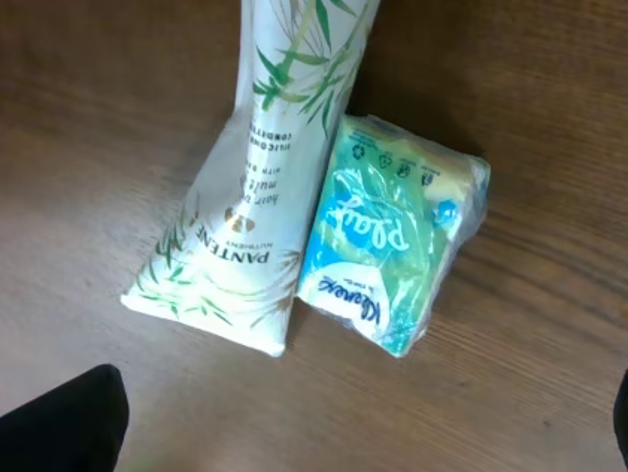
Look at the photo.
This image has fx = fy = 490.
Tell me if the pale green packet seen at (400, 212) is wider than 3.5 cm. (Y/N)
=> Y
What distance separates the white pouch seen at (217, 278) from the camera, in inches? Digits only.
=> 7.3
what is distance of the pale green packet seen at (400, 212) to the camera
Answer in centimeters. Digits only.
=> 15.7
